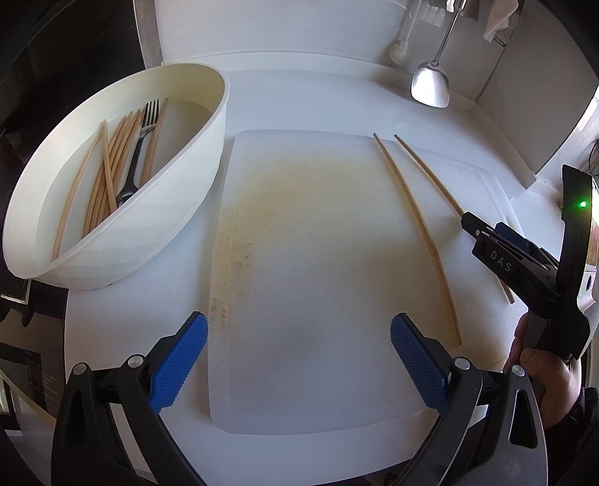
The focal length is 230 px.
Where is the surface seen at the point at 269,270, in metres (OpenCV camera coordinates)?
(-0.021, 0.014, 0.159)

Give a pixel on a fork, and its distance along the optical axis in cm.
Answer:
(139, 150), 17.9 cm

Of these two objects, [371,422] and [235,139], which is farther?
[235,139]

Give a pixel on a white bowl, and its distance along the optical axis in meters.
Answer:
(187, 180), 0.131 meters

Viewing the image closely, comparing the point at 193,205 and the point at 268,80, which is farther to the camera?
the point at 268,80

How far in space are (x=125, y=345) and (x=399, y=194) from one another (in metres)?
0.27

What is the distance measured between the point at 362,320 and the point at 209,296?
107 mm

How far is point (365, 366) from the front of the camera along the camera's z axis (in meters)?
0.14

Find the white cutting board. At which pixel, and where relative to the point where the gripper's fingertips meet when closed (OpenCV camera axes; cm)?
(318, 262), offset (1.4, -2.6, 3.4)

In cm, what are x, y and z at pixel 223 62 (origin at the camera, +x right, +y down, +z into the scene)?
(-14.5, -35.9, 31.0)

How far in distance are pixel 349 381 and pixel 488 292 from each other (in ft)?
0.54

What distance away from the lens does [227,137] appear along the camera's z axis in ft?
0.74

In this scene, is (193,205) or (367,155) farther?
(367,155)

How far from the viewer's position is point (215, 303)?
0.15 meters

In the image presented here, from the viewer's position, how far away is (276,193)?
0.19 m

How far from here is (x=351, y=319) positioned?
149 mm

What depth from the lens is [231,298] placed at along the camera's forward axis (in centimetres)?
14.8

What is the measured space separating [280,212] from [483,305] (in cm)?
20.8

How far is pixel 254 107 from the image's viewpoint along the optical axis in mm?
262

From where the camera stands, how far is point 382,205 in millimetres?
194
